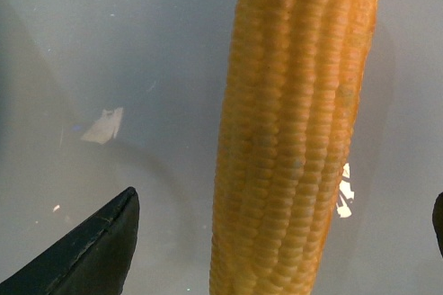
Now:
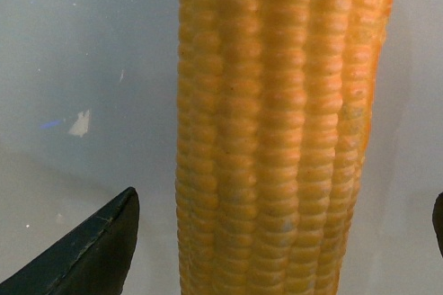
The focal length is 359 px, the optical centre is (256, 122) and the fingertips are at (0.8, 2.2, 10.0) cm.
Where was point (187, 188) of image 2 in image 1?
[228, 139]
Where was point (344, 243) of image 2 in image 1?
[335, 191]
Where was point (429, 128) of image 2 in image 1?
[407, 124]
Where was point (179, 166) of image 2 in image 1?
[224, 125]
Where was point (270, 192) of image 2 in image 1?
[287, 138]
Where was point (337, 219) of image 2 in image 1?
[331, 168]
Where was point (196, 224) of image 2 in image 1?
[234, 164]
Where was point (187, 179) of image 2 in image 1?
[229, 133]
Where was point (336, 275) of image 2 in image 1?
[328, 215]
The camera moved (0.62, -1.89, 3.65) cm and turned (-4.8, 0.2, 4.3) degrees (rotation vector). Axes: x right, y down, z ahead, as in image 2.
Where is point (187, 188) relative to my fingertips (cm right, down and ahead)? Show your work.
Same point in image 1: (228, 139)
Lens distortion: small
Corrected for the turn = (228, 139) rotated by (4.8, -0.2, -4.3) degrees = (227, 111)
Parallax in y = 111 − 188 = -77 px
Pixels from centre = 111 − 122 = -11 px
Depth = (focal length × move down − pixels from centre × move ahead) ÷ parallax = (359 × (-1.89) − (-11) × 3.65) ÷ (-77) = (-678.51 − (-40.15)) ÷ (-77) = -638.36 ÷ (-77) = 8.3 cm
Right of the camera = (x − centre x) × depth ÷ focal length = (187 − 256) × 8.3 ÷ 359 = -1.6 cm
Down from the camera = (y − centre y) × depth ÷ focal length = (188 − 122) × 8.3 ÷ 359 = 1.5 cm
Offset = (right, down, depth) − fingertips = (-1.6, 1.5, 8.3) − (0.8, 2.2, 10.0) = (-2.4, -0.7, -1.7) cm
Would the fingertips close on that exact spot? maybe
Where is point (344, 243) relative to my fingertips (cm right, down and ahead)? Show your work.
Same point in image 1: (335, 191)
Lens distortion: small
Corrected for the turn = (335, 191) rotated by (4.8, -0.2, -4.3) degrees = (337, 154)
Parallax in y = 154 − 243 = -89 px
Pixels from centre = 154 − 122 = 32 px
Depth = (focal length × move down − pixels from centre × move ahead) ÷ parallax = (359 × (-1.89) − 32 × 3.65) ÷ (-89) = (-678.51 − 116.8) ÷ (-89) = -795.31 ÷ (-89) = 8.9 cm
Right of the camera = (x − centre x) × depth ÷ focal length = (344 − 256) × 8.9 ÷ 359 = 2.2 cm
Down from the camera = (y − centre y) × depth ÷ focal length = (243 − 122) × 8.9 ÷ 359 = 3.0 cm
Offset = (right, down, depth) − fingertips = (2.2, 3.0, 8.9) − (0.8, 2.2, 10.0) = (1.4, 0.8, -1.1) cm
Would the fingertips close on that exact spot? yes
